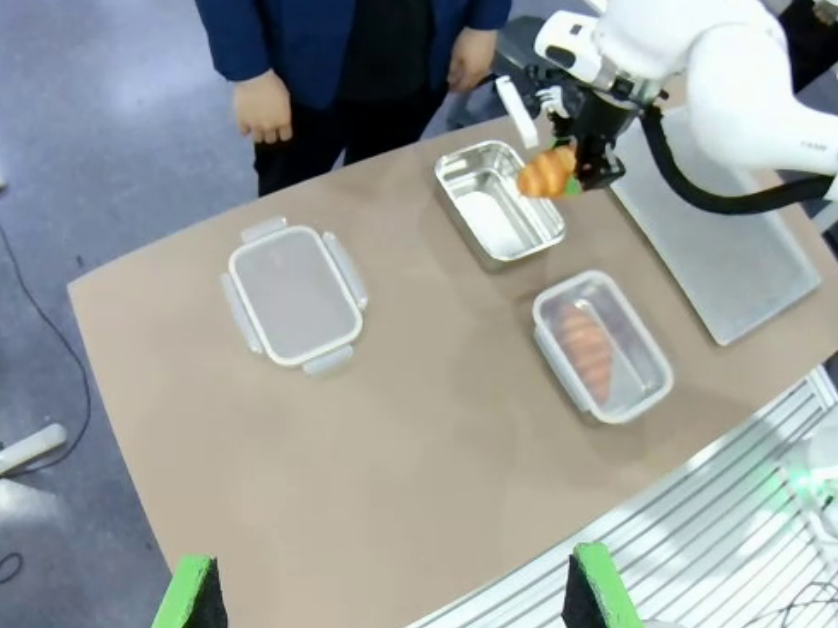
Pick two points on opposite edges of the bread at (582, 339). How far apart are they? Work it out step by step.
True span ≈ 11.9 cm
Edge pixels: (562, 309), (610, 381)
Apparent span = √((610 − 562)² + (381 − 309)²) = 87 px
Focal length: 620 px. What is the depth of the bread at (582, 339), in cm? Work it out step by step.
Depth = focal length × true span ÷ apparent span = 620 × 11.9 ÷ 87 = 84.8 cm
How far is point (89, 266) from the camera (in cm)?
175.1
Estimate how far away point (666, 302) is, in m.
0.851
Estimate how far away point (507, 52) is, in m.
1.608
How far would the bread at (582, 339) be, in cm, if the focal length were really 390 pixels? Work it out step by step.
Depth = focal length × true span ÷ apparent span = 390 × 11.9 ÷ 87 = 53.3 cm
